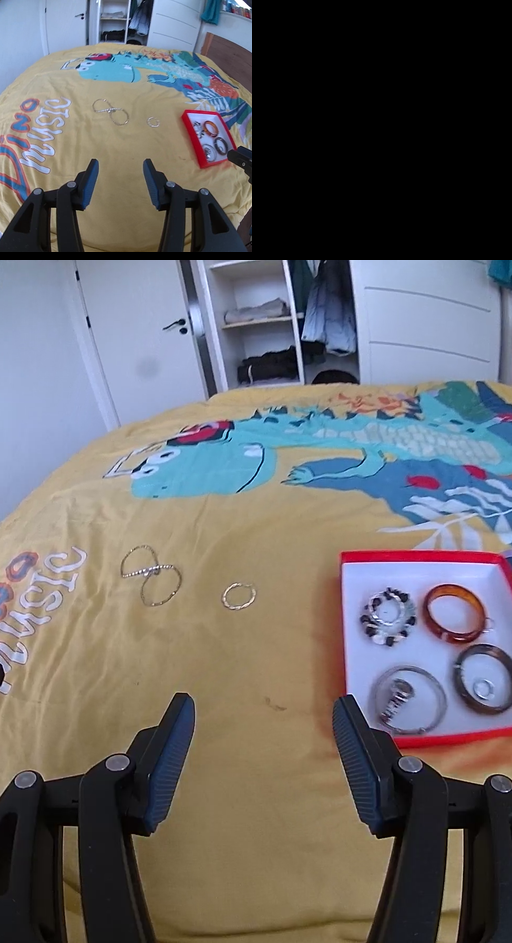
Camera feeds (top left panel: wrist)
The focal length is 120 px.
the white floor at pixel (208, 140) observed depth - 349 mm
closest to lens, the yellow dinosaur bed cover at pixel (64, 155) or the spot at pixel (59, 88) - the yellow dinosaur bed cover at pixel (64, 155)
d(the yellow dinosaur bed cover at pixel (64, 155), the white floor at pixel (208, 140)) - 454 mm
